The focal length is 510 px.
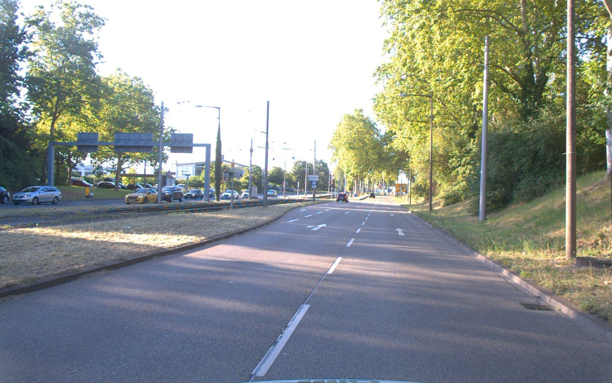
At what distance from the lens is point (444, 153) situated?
48.8 meters

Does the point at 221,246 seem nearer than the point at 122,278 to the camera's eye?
No

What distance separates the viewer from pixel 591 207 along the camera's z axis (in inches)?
679

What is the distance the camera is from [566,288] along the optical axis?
8.61 metres

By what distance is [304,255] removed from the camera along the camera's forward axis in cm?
1282

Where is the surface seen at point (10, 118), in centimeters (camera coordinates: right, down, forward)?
(-3066, -681, 5251)

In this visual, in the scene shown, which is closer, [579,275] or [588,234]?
[579,275]

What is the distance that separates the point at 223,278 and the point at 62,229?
9.15m

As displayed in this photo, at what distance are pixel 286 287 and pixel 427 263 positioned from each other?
196 inches

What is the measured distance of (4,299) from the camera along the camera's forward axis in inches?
260

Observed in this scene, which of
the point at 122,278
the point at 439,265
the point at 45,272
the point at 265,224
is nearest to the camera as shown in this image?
the point at 45,272

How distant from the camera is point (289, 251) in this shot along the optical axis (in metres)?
13.6

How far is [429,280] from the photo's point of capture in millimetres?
9751

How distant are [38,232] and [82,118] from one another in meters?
57.5

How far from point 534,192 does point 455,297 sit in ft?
70.7

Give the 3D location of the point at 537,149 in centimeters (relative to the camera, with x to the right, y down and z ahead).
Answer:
(1244, -204, 2831)

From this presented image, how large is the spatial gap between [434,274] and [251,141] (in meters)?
63.2

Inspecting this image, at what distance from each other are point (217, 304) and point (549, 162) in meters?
25.5

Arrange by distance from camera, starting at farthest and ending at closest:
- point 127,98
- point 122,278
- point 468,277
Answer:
point 127,98 → point 468,277 → point 122,278

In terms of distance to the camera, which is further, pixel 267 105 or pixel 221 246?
pixel 267 105

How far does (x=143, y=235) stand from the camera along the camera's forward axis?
583 inches

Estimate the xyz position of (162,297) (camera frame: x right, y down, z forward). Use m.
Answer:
(-2.06, 1.44, 7.13)

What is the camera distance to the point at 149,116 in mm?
72198
